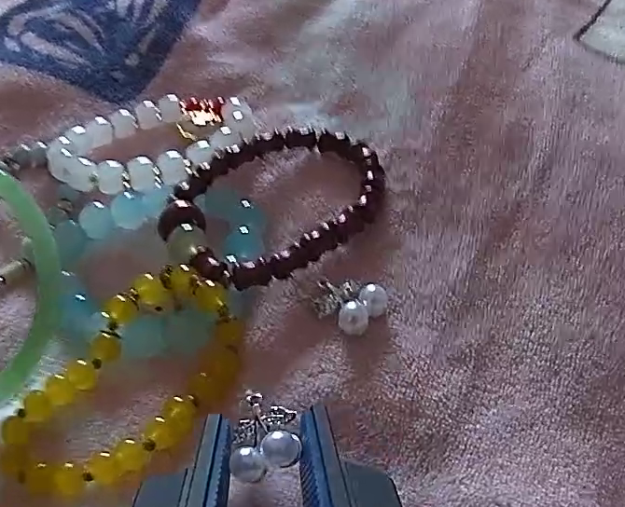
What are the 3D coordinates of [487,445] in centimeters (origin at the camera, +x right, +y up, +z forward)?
(4.2, -4.5, 12.6)

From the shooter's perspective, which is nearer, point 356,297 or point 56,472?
point 56,472

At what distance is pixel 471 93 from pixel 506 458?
12.5 centimetres

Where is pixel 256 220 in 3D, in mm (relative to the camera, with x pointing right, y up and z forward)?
(-17, 10, 174)

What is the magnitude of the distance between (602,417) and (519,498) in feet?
0.099

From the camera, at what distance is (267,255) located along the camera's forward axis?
0.544ft

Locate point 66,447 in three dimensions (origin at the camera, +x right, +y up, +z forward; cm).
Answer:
(-6.1, -4.8, 12.8)

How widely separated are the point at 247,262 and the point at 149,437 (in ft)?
0.187

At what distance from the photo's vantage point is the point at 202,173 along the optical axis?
0.180 metres

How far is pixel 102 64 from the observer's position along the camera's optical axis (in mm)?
230

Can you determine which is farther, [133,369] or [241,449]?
[133,369]

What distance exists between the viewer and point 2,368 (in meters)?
0.143

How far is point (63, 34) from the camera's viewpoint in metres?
0.247

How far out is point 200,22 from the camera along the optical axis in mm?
244

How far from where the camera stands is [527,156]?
0.174 m

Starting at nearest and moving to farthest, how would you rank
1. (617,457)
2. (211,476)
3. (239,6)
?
(211,476) → (617,457) → (239,6)

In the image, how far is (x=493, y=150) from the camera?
0.177 meters

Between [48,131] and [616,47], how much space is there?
0.784 ft

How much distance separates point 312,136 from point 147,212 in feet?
0.198

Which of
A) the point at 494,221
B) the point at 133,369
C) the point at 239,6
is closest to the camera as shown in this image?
the point at 133,369

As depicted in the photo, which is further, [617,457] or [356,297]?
[356,297]

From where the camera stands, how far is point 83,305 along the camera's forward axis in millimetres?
157

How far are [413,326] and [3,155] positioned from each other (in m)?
0.169
